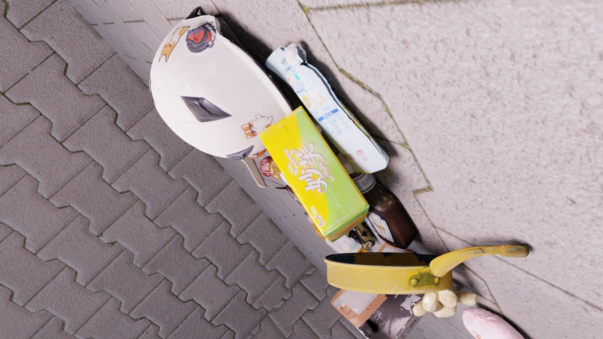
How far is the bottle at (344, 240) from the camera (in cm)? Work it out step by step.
Opposite edges: (313, 226), (367, 251)
Actual span: about 15.7 cm
Apparent span = sqrt((367 - 313)^2 + (251 - 226)^2) = 60 px
Focal length: about 430 px
Depth = focal length * actual span / apparent span = 430 * 15.7 / 60 = 112.5 cm
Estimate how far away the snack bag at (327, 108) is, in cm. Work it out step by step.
Opposite edges: (277, 48), (381, 170)
Actual span: about 20.1 cm
Apparent span = sqrt((381 - 277)^2 + (170 - 48)^2) = 160 px
Depth = focal length * actual span / apparent span = 430 * 20.1 / 160 = 54.0 cm
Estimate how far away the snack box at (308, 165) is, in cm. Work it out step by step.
Opposite edges: (279, 120), (351, 229)
Actual span: about 18.9 cm
Apparent span = sqrt((351 - 279)^2 + (229 - 120)^2) = 131 px
Depth = focal length * actual span / apparent span = 430 * 18.9 / 131 = 62.0 cm
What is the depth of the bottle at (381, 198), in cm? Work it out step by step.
Opposite edges: (340, 153), (401, 248)
Actual span: about 17.6 cm
Apparent span = sqrt((401 - 340)^2 + (248 - 153)^2) = 113 px
Depth = focal length * actual span / apparent span = 430 * 17.6 / 113 = 67.0 cm
